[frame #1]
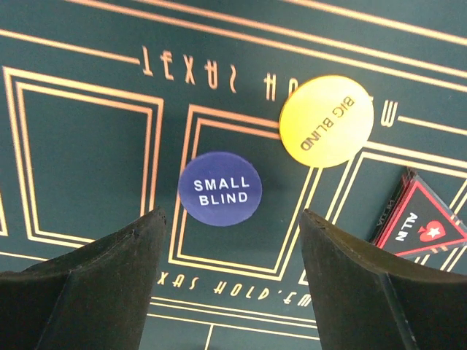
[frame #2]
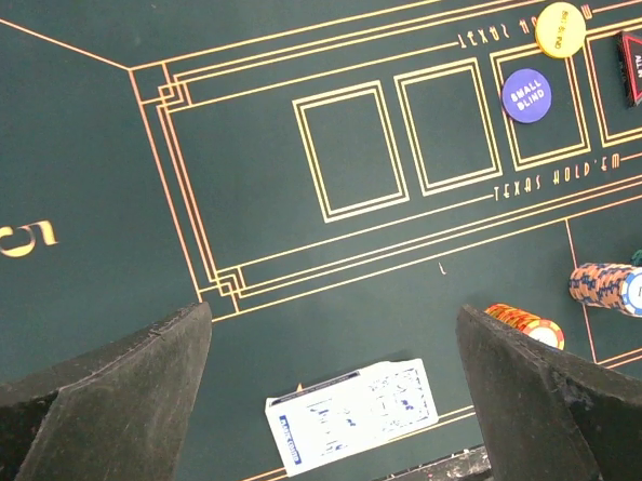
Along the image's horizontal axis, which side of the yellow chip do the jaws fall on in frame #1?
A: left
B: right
A

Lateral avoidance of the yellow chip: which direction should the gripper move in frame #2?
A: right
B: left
B

